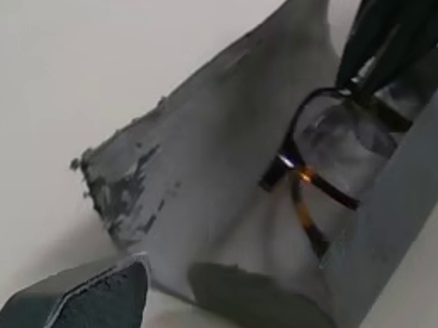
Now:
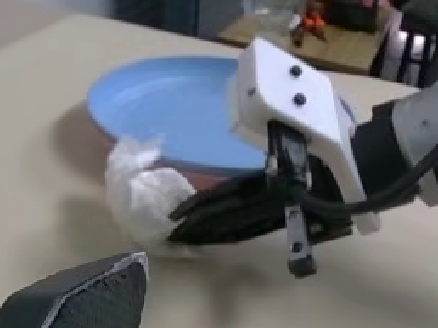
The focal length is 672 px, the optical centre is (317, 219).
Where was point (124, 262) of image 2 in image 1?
on the gripper
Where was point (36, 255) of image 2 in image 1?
out of view
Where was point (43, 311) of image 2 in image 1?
on the gripper
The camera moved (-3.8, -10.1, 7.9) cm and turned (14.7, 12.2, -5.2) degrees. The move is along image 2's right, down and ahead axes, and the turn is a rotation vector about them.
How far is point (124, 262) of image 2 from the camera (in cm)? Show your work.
In image 1: it moves with the camera, so can't triangulate
Depth ≈ 9.3 cm
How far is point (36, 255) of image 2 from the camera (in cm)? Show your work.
In image 1: out of view, so can't triangulate
Depth ≈ 35.3 cm
